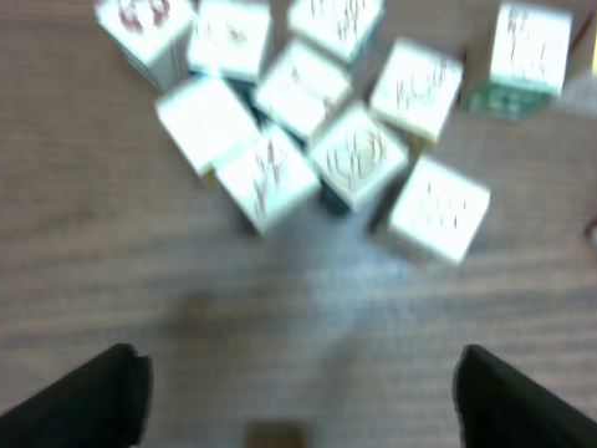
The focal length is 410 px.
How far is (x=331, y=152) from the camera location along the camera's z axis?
154mm

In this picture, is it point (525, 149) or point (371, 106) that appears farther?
point (525, 149)

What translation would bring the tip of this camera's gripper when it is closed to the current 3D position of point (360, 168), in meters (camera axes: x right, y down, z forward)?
(0.027, -0.055, 0.059)

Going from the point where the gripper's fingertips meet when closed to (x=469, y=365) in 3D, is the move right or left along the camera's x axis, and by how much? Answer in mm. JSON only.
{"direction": "right", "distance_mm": 39}

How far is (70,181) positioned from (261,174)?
9.5 cm

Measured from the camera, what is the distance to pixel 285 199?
15.2cm

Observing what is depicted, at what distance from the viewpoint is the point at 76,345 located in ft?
0.562

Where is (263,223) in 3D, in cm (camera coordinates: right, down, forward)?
(-1.3, 0.0, 15.0)

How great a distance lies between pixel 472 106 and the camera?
0.188 metres

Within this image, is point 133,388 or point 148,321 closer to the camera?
point 133,388

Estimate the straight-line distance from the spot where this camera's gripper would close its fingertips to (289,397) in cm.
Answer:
8.6

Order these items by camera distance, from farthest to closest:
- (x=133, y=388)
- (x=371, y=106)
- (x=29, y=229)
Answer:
1. (x=29, y=229)
2. (x=371, y=106)
3. (x=133, y=388)

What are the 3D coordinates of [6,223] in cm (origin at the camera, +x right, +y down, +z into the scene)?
(-13.2, 0.0, 17.8)

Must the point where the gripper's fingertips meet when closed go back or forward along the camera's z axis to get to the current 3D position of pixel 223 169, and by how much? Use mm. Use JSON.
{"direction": "forward", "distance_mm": 57}

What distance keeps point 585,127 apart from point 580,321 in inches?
3.51

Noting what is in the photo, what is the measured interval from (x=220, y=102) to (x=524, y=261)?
5.81 inches

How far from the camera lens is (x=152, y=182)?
0.597ft

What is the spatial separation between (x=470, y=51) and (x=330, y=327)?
0.461 feet

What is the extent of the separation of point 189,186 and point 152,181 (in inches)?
0.68

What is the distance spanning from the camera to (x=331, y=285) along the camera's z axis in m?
0.178

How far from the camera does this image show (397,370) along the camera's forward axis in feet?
0.570

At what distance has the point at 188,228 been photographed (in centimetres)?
17.9

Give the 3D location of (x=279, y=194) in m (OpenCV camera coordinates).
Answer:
(-0.007, -0.011, 0.152)

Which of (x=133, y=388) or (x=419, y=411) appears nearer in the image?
(x=133, y=388)

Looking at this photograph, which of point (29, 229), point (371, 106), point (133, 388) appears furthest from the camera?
point (29, 229)

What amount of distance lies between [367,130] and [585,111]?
0.375 ft

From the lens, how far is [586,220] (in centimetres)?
18.4
